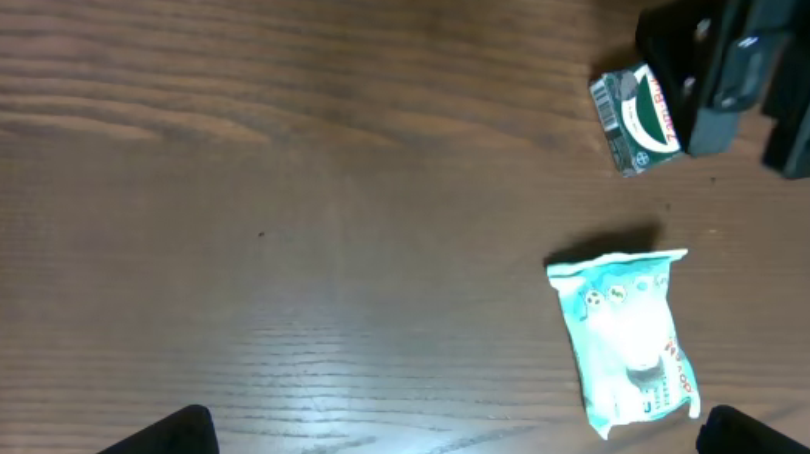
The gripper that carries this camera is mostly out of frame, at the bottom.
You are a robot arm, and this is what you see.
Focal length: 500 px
Operator: Would you say the packet @ (x=637, y=372) is less than 0.41 m from the gripper's fingertips?
a. Yes b. No
Robot: a. Yes
